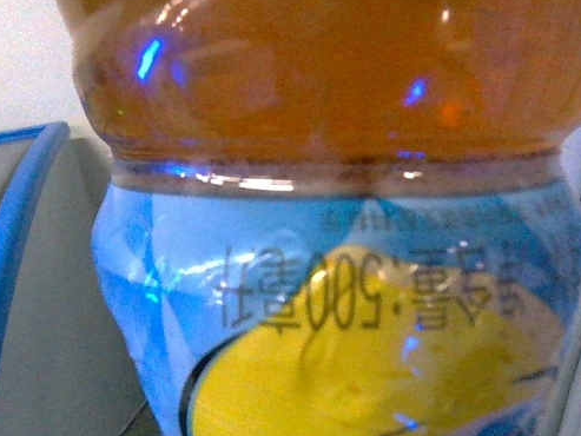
Query: Between pixel (474, 404) and pixel (323, 368), what's the distance? I need it in meters.
Result: 0.028 m
Query: Let me know the depth of pixel (337, 345). I need it in meters.
Result: 0.107 m
Query: Is the gap between the camera and pixel (471, 395) smaller than 0.04 m?
Result: No
Query: How far does pixel (470, 394) lie from the point of view of this shot? I need it in meters.
Result: 0.085 m
Query: Kindly provide the distance between pixel (471, 395) and pixel (450, 347). I need it in meters.
Result: 0.017 m
